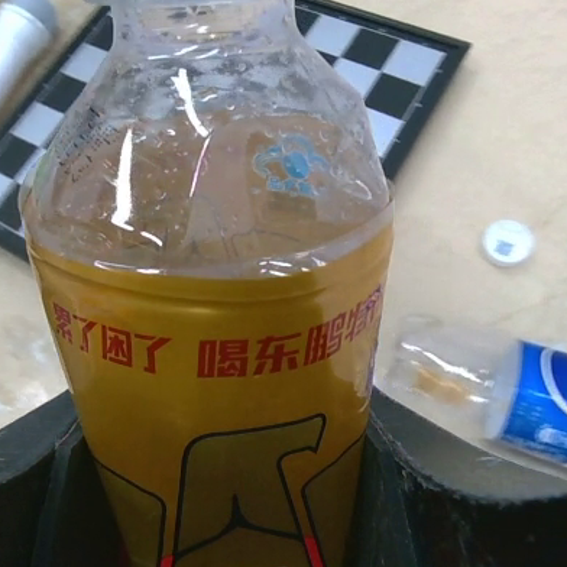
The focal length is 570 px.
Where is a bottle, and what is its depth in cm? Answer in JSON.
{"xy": [207, 203], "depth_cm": 6.7}
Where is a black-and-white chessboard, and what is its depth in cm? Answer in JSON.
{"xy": [399, 65], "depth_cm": 43.6}
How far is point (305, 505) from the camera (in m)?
0.085
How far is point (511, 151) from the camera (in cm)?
41.5
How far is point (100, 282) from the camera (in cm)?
6.9
